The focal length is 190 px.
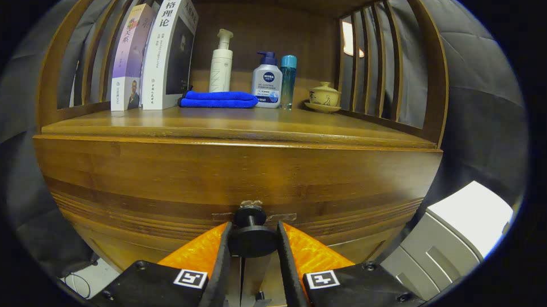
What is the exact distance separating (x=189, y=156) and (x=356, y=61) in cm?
45.5

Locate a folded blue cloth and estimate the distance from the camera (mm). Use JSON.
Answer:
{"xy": [218, 99], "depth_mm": 289}

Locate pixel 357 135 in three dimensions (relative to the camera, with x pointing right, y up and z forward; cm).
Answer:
(8.1, 2.0, 16.5)

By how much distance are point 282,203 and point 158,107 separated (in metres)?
0.230

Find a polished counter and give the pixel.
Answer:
[233, 122]

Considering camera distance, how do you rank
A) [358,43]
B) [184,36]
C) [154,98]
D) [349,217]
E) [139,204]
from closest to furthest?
[139,204] → [349,217] → [154,98] → [184,36] → [358,43]

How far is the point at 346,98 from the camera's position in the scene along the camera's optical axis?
461 millimetres

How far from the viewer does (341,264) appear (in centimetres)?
7.6

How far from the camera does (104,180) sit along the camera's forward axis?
0.113 m

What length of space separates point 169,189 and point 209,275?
3.49 inches

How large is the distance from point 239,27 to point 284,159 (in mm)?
470

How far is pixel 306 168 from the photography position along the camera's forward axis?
0.147 metres

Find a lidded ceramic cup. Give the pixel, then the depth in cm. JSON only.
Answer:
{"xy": [324, 95], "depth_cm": 38.9}

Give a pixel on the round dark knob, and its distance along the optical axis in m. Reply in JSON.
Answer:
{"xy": [253, 235], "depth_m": 0.116}

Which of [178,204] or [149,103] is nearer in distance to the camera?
[178,204]

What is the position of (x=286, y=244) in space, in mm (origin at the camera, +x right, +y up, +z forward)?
(9, -65, 103)

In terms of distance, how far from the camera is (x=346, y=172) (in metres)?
0.159

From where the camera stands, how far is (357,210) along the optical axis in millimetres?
183

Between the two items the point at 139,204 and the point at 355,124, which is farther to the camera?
the point at 355,124

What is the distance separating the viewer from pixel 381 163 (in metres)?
0.167

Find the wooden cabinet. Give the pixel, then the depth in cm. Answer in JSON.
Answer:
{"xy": [233, 178], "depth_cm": 13.7}

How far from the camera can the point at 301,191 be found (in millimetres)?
154
